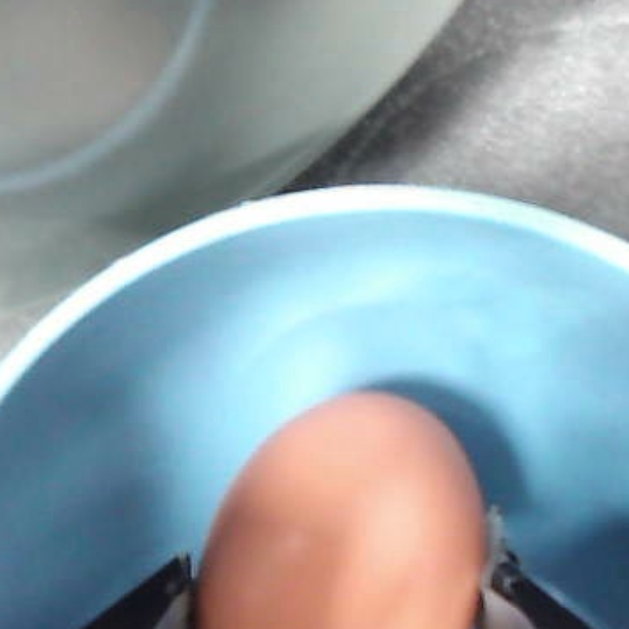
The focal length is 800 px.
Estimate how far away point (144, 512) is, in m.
0.135
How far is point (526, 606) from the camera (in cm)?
11.0
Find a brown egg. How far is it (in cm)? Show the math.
Pixel: (345, 551)
Edges: (208, 540), (469, 627)
Size in pixels = √((469 - 208)² + (627 - 540)²) = 275 px
Real size ≈ 4.1 cm
Distance from the camera = focal length · real size / size in pixels = 800 · 4.1 / 275 = 11.9 cm
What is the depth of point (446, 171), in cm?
15.0
